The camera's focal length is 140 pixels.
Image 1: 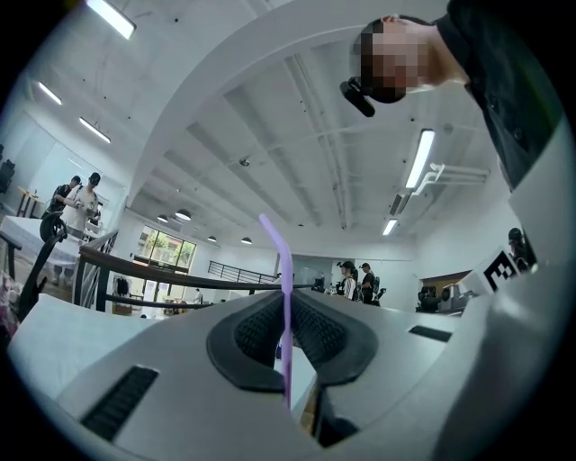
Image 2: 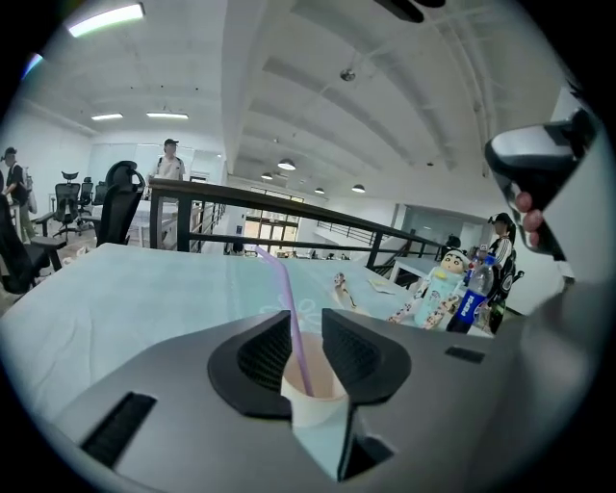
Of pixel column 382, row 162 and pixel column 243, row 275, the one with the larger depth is pixel column 382, row 162.
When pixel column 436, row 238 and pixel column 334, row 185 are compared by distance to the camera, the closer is pixel column 436, row 238.
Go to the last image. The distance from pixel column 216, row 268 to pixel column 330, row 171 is 7.62m.
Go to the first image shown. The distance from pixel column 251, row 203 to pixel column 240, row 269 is 3.76m.
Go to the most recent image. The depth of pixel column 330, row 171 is 6.94m.
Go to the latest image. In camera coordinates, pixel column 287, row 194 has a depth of 7.11m.
